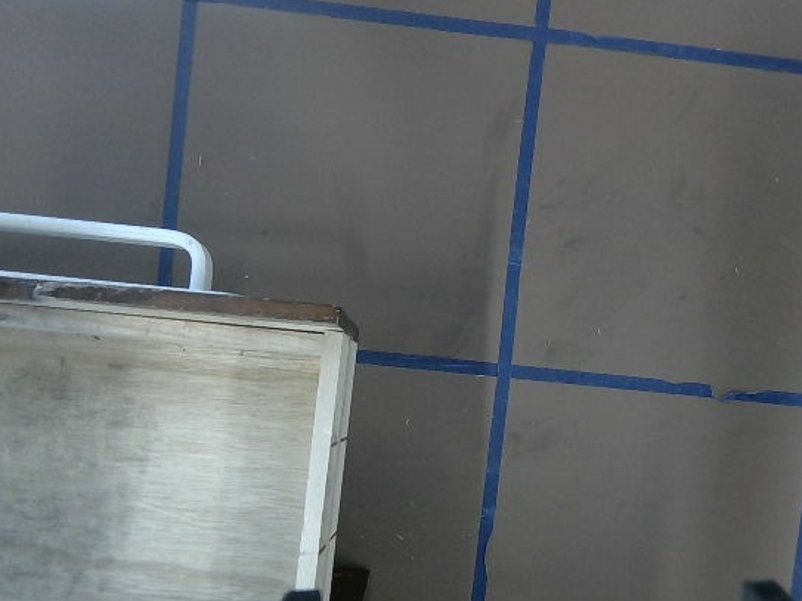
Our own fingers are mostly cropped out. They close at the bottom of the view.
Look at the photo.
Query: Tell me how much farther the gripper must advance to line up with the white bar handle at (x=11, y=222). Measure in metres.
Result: 0.189 m
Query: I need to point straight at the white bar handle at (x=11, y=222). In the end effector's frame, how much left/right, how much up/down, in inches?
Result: left: 9.7 in; up: 4.0 in
